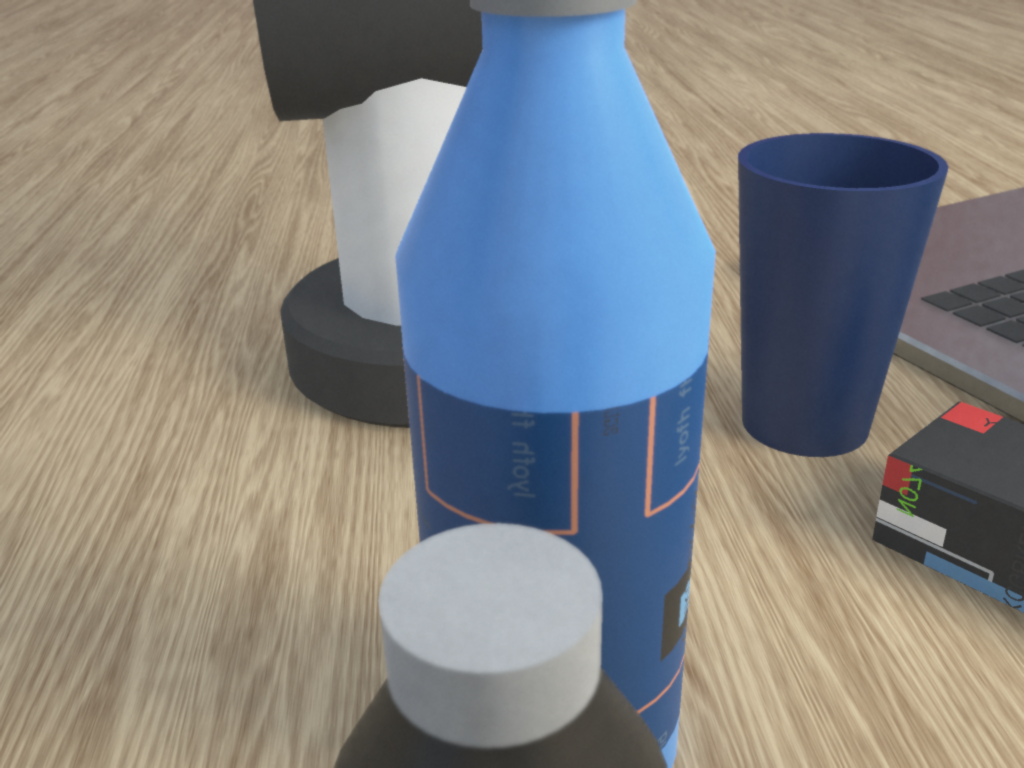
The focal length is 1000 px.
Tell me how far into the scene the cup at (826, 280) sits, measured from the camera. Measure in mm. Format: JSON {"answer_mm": 341}
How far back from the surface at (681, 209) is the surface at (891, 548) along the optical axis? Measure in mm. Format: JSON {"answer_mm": 146}
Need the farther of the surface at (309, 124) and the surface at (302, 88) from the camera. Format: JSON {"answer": "surface at (309, 124)"}
